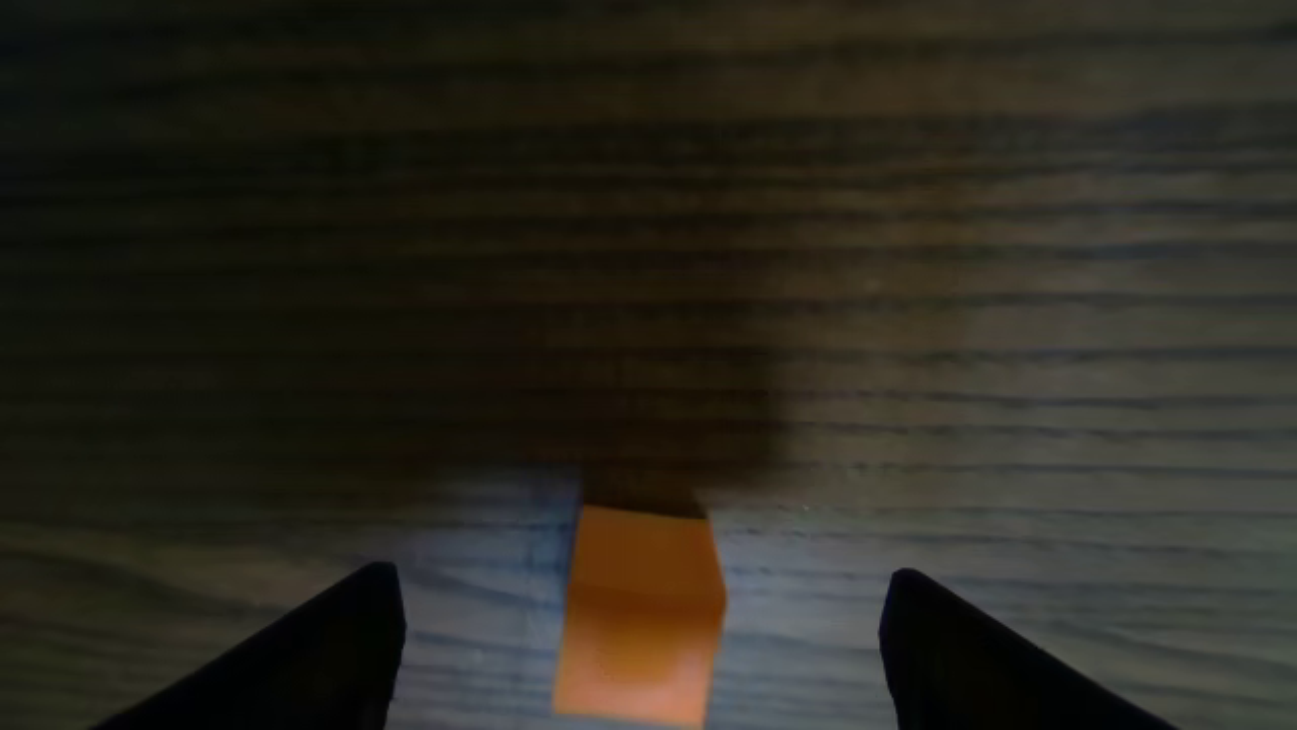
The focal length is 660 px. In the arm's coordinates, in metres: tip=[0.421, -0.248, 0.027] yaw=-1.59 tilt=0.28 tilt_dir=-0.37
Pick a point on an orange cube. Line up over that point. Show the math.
Orange cube: pixel (643, 617)
Where the gripper would land: (633, 575)
Error right in the picture: about 0.001 m
Error up in the picture: about -0.005 m
Picture right, in the arm's axes = (cos(yaw), sin(yaw)) = (cos(-1.59), sin(-1.59)) = (-0.019, -1.000)
Picture up, in the arm's axes = (-sin(yaw), cos(yaw)) = (1.000, -0.019)
Move = error right * picture right + error up * picture up = 0.001 * (-0.019, -1.000) + (-0.005) * (1.000, -0.019) = (-0.005, -0.001) m
Target = tip + move = (0.421, -0.248) + (-0.005, -0.001) = (0.416, -0.249) m
Length of the move = sqrt((-0.005)^2 + (-0.001)^2) = 0.005 m
Lined up before moving (within 0.02 m)? 0.005 < 0.02, so yes
